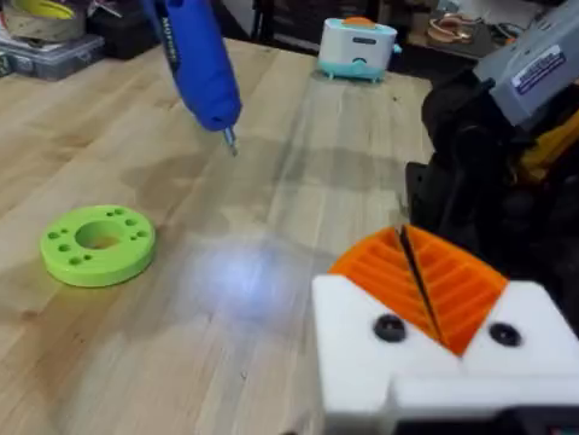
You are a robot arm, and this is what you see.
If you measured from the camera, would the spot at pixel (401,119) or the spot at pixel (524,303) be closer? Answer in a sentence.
That would be the spot at pixel (524,303).
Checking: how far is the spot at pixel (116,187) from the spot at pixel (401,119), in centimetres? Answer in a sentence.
The distance is about 46.2 cm.
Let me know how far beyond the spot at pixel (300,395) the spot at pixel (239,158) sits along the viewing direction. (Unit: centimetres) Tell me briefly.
24.0 cm behind.
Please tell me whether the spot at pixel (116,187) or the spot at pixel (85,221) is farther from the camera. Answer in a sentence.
The spot at pixel (116,187) sits farther back.
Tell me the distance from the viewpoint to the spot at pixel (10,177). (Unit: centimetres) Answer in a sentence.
The spot at pixel (10,177) sits about 44.6 cm away.
